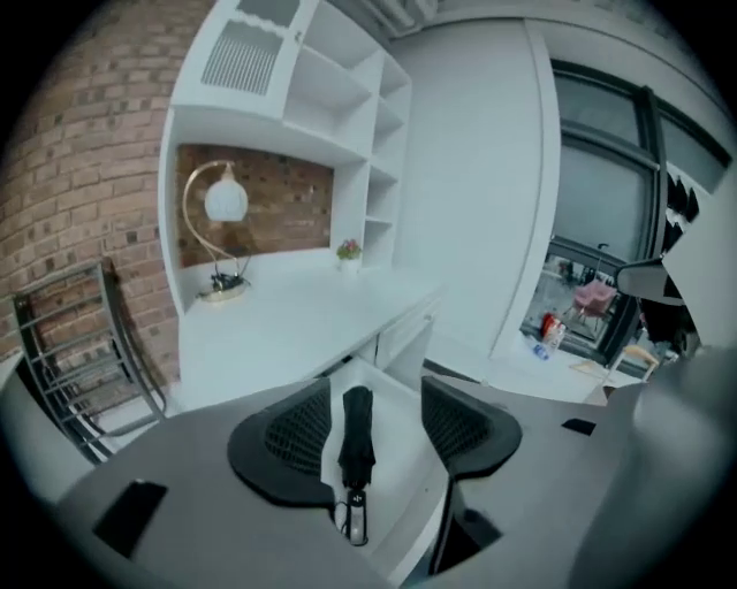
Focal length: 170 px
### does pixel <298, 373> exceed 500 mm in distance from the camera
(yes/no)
no

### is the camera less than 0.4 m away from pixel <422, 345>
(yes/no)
no

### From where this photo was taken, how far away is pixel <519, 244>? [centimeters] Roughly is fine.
71

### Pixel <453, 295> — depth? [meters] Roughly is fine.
0.99

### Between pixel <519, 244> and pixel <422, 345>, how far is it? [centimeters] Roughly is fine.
78

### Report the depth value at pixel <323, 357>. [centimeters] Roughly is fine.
30

